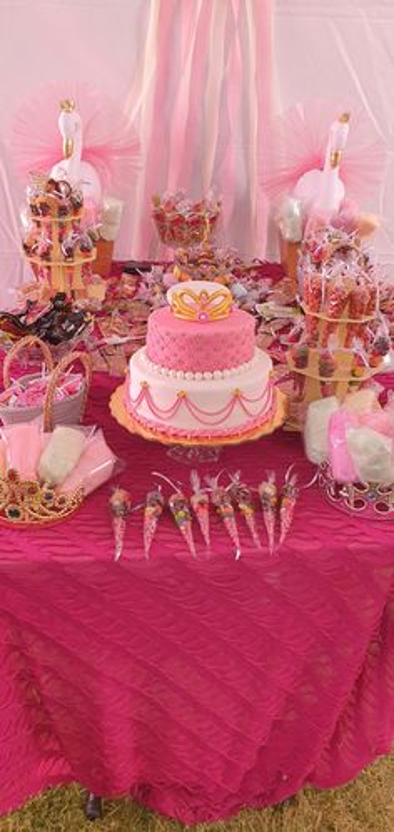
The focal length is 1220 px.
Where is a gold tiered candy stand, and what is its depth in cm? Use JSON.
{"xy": [341, 360], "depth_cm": 238.3}
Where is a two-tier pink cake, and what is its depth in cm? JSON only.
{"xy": [201, 368], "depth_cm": 218.9}
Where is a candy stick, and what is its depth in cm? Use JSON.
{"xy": [269, 507], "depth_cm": 212.8}
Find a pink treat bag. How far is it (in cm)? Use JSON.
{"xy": [341, 446], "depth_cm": 213.5}
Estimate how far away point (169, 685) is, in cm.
220.1
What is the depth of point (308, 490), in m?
2.222
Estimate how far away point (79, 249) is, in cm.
279.8
